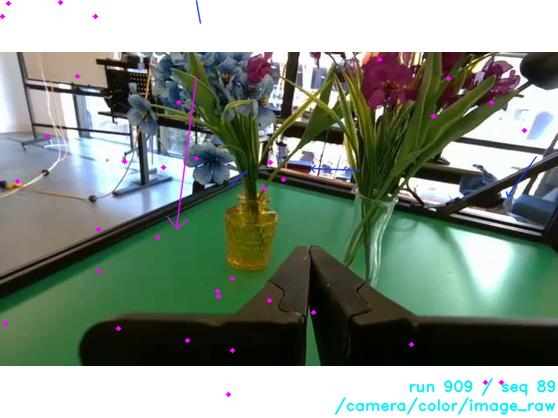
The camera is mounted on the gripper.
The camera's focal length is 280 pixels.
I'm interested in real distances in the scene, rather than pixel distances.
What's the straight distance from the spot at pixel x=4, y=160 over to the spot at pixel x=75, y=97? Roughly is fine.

122 centimetres

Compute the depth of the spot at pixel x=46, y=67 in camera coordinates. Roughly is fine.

362 centimetres

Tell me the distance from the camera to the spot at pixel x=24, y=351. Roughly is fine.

25 centimetres

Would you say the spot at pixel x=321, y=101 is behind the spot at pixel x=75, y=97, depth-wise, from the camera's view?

no

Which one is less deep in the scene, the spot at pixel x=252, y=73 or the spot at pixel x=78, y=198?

the spot at pixel x=252, y=73

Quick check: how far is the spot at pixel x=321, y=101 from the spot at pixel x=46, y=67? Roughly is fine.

488 centimetres

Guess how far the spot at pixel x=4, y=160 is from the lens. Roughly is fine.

332 centimetres

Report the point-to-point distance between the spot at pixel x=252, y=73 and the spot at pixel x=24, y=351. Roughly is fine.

32 centimetres

